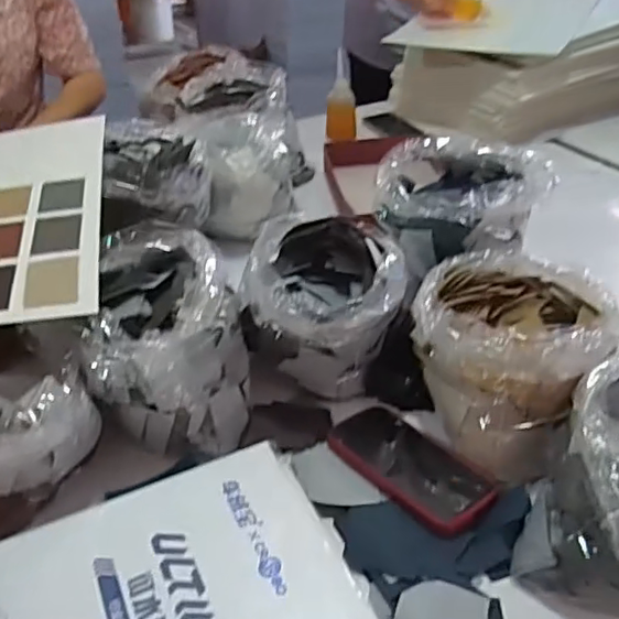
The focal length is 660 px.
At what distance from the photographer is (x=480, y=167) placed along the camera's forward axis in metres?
0.904

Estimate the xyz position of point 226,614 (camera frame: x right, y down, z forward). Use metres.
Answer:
(-0.062, 0.229, 0.504)

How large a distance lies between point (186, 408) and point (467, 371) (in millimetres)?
276

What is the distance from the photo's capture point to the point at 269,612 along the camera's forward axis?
1.657 feet

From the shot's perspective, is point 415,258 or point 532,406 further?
point 415,258

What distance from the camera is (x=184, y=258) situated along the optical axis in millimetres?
749

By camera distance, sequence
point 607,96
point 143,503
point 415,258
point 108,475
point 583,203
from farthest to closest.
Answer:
point 607,96
point 583,203
point 415,258
point 108,475
point 143,503

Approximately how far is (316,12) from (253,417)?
1994 millimetres

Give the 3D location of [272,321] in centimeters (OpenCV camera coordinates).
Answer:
(-3.8, 1.2, 68.2)

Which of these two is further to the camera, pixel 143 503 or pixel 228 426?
pixel 228 426

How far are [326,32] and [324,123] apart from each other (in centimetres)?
108.7

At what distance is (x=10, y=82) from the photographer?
1278 mm

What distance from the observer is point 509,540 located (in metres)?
0.584

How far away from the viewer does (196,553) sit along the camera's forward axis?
54.7 centimetres

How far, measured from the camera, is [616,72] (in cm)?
155.4

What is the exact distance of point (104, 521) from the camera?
583mm

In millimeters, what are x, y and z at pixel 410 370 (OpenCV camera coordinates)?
(110, 67, 723)

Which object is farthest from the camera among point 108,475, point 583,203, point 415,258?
point 583,203

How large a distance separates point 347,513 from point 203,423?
0.167 metres

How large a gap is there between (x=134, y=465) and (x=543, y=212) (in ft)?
2.810

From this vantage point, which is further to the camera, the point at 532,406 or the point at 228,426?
the point at 228,426

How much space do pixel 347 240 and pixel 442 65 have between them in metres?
0.934

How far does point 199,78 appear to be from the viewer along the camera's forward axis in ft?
3.935
